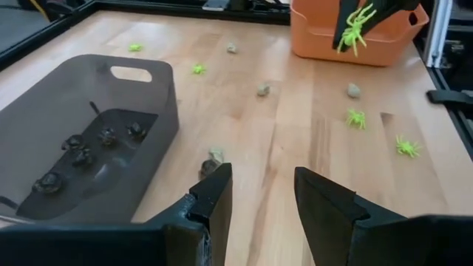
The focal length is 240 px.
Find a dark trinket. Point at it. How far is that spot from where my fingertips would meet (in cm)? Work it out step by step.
Where the fingertips would meet: pixel (260, 176), depth ~ 11.0 cm
Dark trinket: pixel (46, 185), depth ~ 25.0 cm
Ahead = object depth - fingertip depth = 25.0 - 11.0 = 14.0 cm
Right of the fingertips ~ -21.2 cm
Down from the fingertips ~ 3.4 cm
Straight-line distance = sqrt(ahead**2 + right**2 + down**2) = sqrt(14.0**2 + (-21.2)**2 + 3.4**2) = 25.6 cm
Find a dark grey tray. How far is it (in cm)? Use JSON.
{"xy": [52, 114], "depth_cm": 27.1}
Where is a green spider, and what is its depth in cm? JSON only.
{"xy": [408, 148], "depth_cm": 28.8}
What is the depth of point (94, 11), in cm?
58.9
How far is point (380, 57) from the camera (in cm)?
39.1
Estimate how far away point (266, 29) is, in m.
0.51
